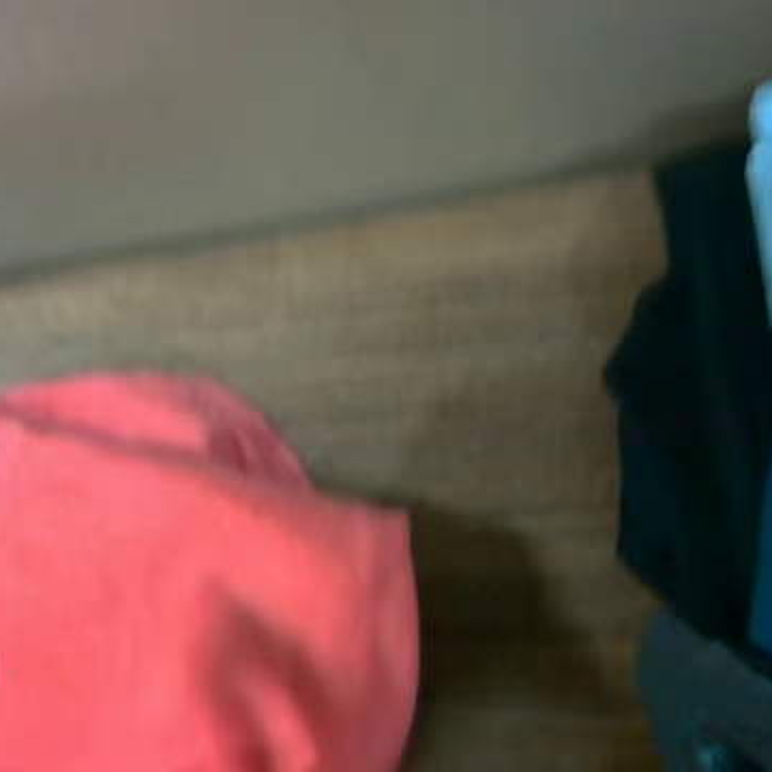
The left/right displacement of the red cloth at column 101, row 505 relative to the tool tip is 5.6 centimetres left.
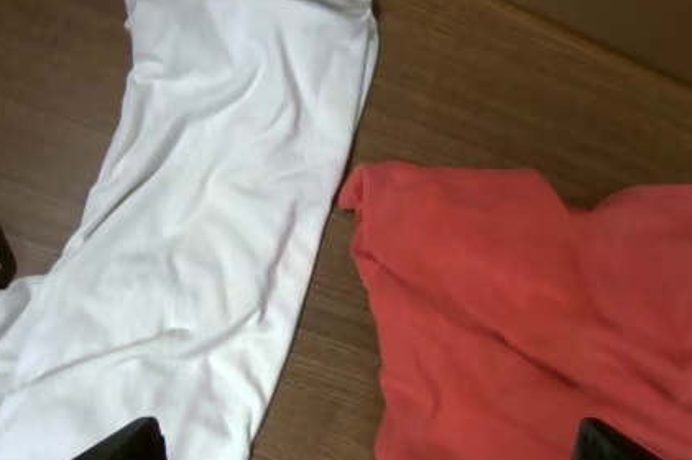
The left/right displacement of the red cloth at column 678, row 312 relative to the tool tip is 18.8 centimetres right.
